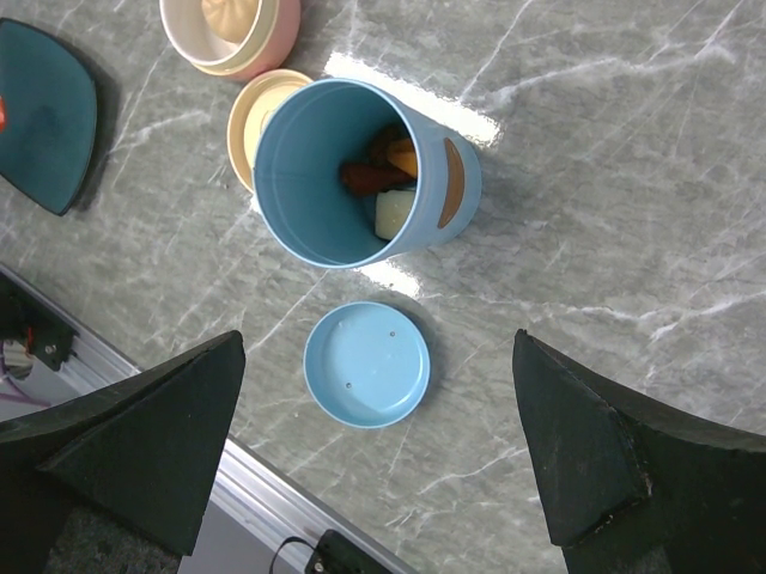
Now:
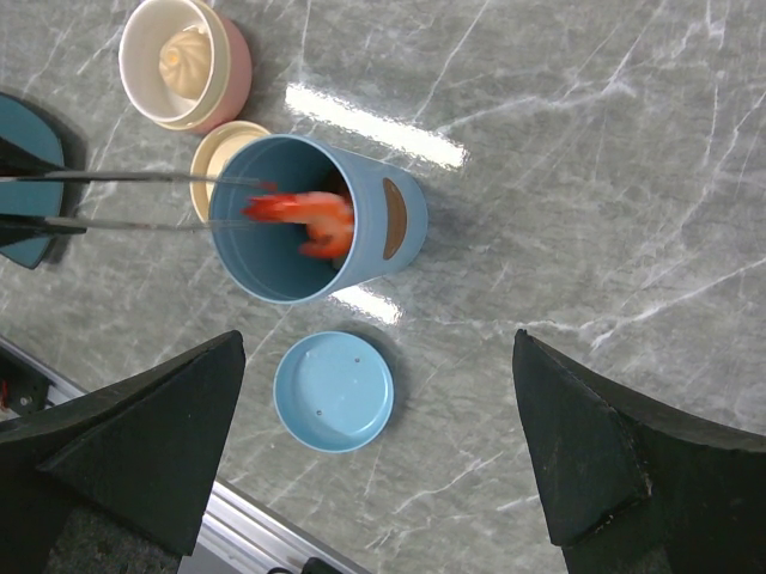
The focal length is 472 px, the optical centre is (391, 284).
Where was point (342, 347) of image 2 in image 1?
[378, 319]
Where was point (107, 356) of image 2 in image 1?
[132, 311]
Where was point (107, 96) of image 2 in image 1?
[144, 36]
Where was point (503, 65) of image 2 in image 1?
[582, 20]
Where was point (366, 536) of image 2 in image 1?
[387, 514]
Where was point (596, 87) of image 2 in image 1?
[689, 50]
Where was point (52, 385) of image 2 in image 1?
[76, 335]
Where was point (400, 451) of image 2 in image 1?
[430, 431]
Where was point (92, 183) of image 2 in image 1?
[125, 130]
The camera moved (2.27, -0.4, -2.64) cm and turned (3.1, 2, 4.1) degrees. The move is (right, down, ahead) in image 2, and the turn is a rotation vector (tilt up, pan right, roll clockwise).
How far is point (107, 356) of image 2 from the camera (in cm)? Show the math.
Same point in image 1: (132, 311)
Lens distortion: small
Without the rotation = (132, 311) rotated by (-3.1, -2, -4.1) degrees = (112, 357)
Disparity in x = 112 - 107 = 5 px, too small to triangulate
Depth ≈ 57.0 cm
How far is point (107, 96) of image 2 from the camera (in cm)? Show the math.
Same point in image 1: (144, 36)
Lens distortion: small
Without the rotation = (144, 36) rotated by (-3.1, -2, -4.1) degrees = (113, 82)
Disparity in y = 82 - 96 = -14 px
Pixels from centre = 82 - 284 = -202 px
Depth = (focal length * move down - pixels from centre * move ahead) / disparity = (472 * (-0.4) - (-202) * (-2.64)) / (-14) = (-188.8 - 533.28) / (-14) = -722.08 / (-14) = 51.6 cm
